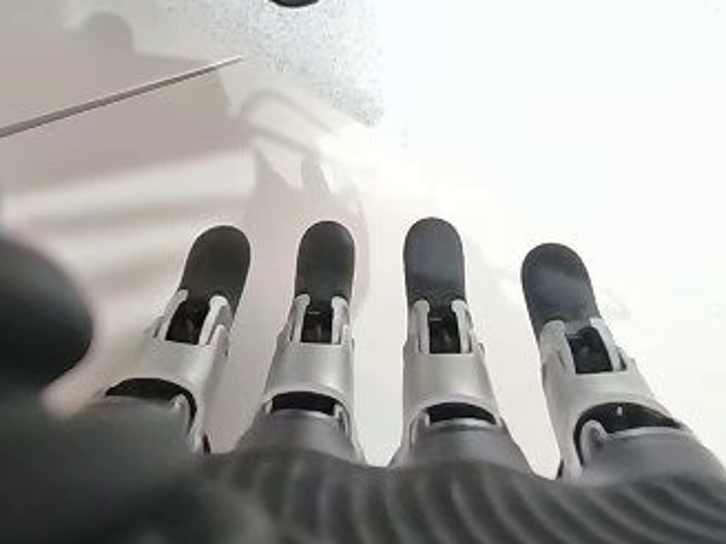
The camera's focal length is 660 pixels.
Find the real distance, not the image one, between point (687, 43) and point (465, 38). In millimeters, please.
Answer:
Around 174 millimeters
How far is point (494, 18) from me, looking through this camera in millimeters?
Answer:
Around 517 millimeters
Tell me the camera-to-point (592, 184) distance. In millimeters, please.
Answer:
Around 561 millimeters
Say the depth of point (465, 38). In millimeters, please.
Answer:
Around 521 millimeters
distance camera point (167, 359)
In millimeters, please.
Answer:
Around 98 millimeters
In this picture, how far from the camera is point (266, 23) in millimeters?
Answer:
Around 506 millimeters
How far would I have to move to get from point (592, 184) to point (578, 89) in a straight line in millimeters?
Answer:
Around 80 millimeters
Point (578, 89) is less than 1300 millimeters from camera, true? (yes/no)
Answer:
Yes
